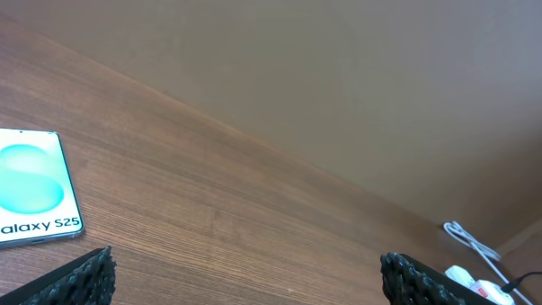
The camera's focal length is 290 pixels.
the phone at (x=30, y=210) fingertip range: 25 cm
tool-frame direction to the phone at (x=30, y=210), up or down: down
